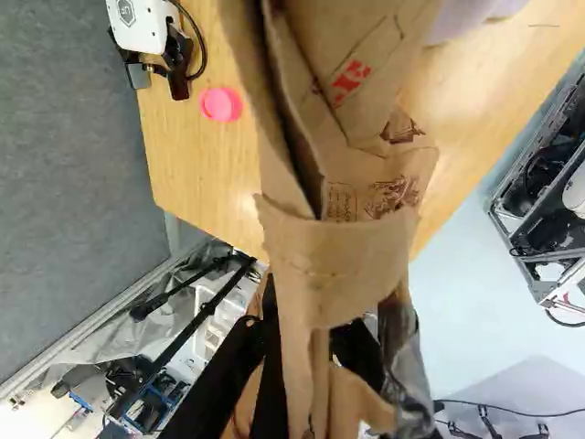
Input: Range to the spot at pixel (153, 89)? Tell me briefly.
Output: Around 15.8 in.
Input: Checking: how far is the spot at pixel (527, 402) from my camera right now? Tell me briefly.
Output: Approximately 52.5 in.
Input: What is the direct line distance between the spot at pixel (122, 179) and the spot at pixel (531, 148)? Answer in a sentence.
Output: It's about 48.0 in.
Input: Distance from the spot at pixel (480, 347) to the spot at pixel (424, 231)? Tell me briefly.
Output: About 56.5 in.
